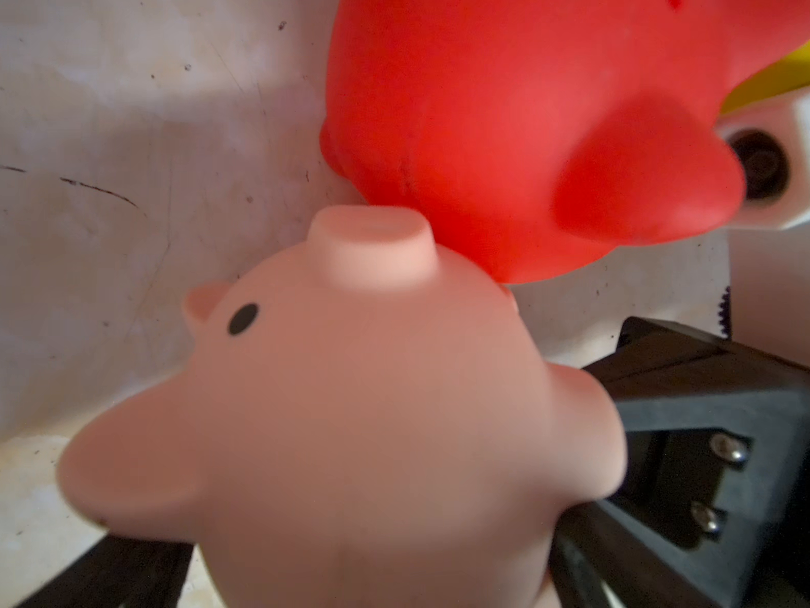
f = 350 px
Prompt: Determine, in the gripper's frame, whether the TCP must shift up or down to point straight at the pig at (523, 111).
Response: up

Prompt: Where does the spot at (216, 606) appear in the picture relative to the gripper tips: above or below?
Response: below

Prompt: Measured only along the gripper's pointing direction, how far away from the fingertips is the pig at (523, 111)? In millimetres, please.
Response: 18

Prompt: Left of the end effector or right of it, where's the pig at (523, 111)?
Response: right

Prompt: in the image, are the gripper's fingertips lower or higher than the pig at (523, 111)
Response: lower

